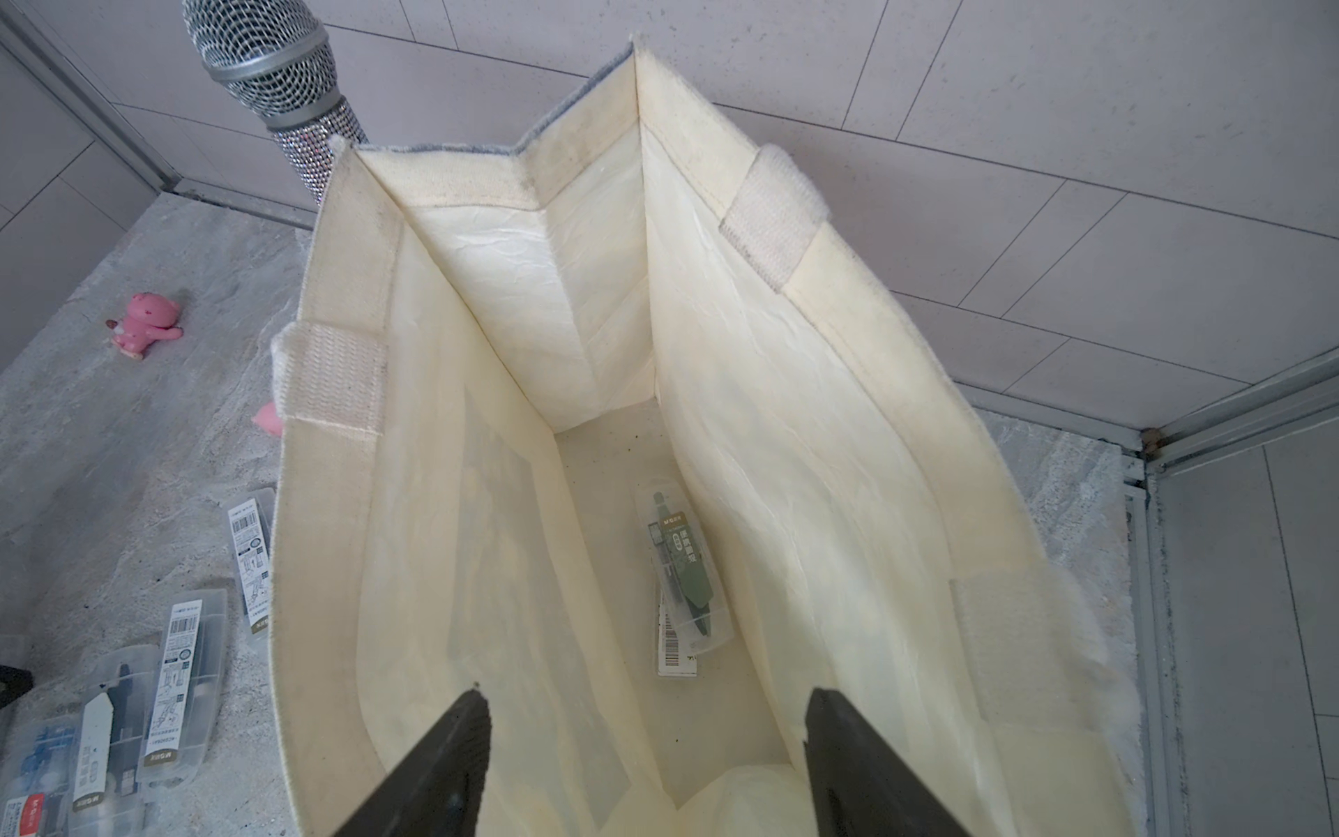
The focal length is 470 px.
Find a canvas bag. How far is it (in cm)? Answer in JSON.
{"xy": [597, 303], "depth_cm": 28.5}
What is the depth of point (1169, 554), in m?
0.440
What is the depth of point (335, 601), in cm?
15.7
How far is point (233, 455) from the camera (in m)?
0.466
